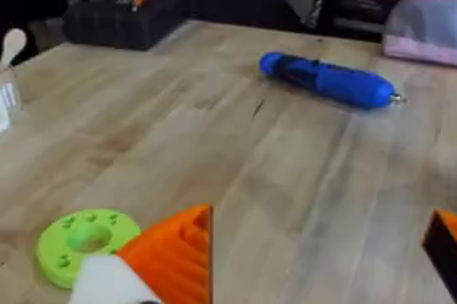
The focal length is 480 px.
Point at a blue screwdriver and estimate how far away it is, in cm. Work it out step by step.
Position in the image: (328, 78)
Edge pixels: (258, 64), (401, 99)
Span in the image = √((401 - 258)² + (99 - 64)²) = 147 px
Real span ≈ 21.3 cm
Depth = focal length × real span / span in the image = 480 × 21.3 / 147 = 69.6 cm
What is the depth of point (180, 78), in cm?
74.5
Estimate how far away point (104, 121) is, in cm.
63.3
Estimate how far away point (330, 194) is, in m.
0.499
